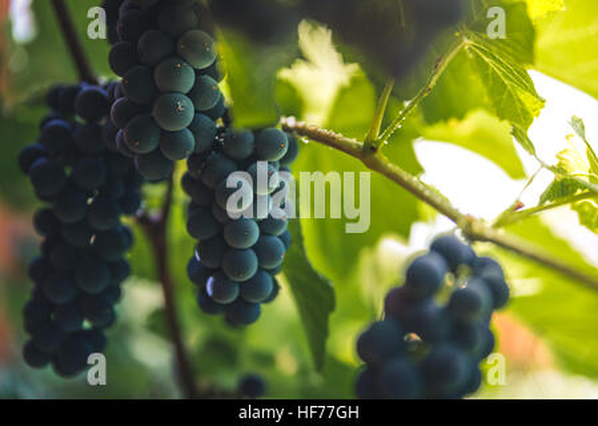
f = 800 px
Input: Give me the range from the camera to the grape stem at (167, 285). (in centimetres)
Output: 40.2 cm
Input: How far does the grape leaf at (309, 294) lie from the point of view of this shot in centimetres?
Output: 34.5 cm
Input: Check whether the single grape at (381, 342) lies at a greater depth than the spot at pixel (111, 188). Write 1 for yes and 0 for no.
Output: 0
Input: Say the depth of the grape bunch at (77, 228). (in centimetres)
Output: 33.8 cm
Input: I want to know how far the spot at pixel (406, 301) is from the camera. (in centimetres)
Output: 28.2 cm
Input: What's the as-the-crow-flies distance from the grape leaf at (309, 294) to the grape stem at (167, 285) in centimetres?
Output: 9.1 cm
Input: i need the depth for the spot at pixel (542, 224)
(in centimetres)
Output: 45.2 cm
